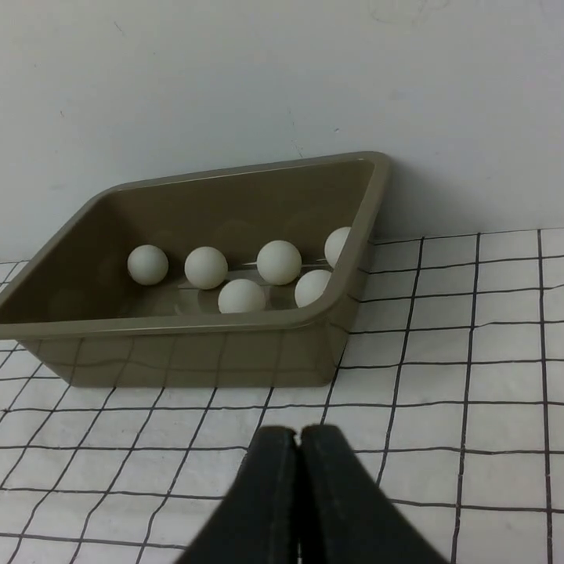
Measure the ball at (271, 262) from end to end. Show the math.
Actual span ≈ 3.9 cm
Opposite edges: (256, 262), (301, 262)
Span in the image = 301 - 256 = 45 px
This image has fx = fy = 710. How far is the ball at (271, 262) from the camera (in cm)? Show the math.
Distance from the camera = focal length × actual span / span in the image = 710 × 3.9 / 45 = 61.5 cm
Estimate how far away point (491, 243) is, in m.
0.604
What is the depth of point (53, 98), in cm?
67.3
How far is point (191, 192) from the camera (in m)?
0.658
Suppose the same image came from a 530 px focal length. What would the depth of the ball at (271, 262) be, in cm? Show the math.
Distance from the camera = focal length × actual span / span in the image = 530 × 3.9 / 45 = 45.9 cm
